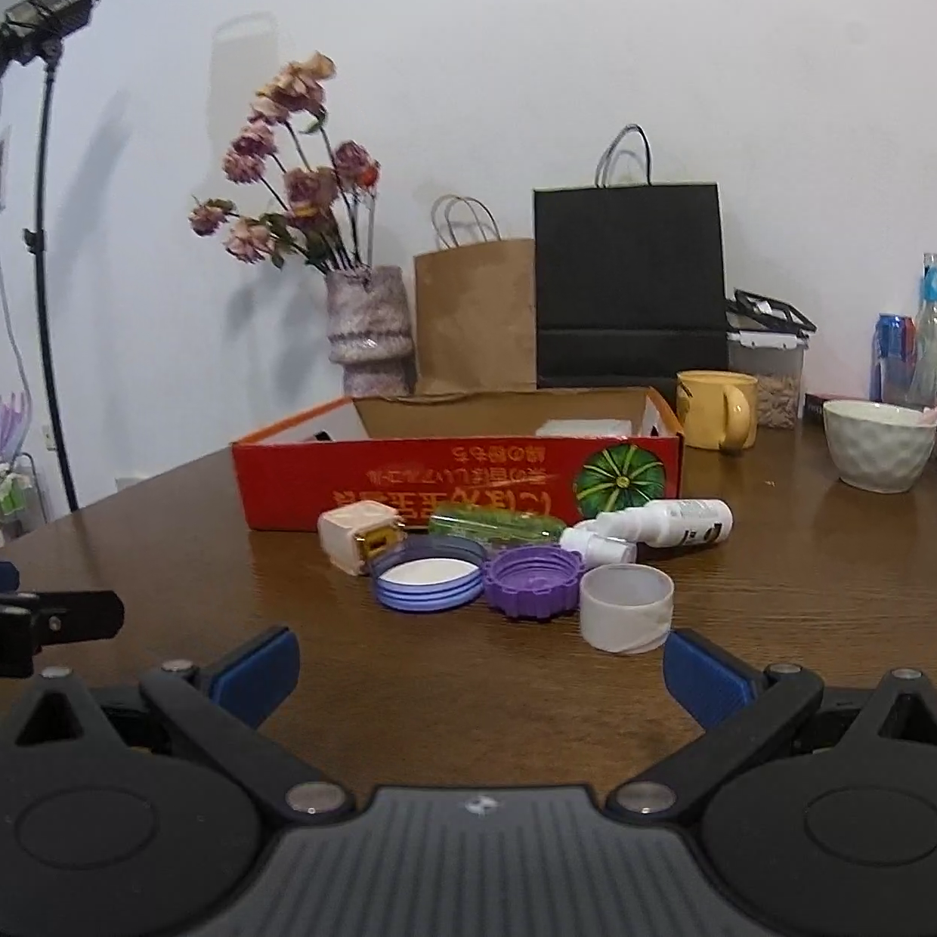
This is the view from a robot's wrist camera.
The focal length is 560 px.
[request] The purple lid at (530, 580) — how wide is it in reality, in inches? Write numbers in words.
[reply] Two inches
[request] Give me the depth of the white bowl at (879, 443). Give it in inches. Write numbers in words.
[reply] Fifteen inches
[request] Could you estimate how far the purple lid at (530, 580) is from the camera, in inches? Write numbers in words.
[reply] Eleven inches
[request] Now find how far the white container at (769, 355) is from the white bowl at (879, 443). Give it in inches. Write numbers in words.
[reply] Eleven inches
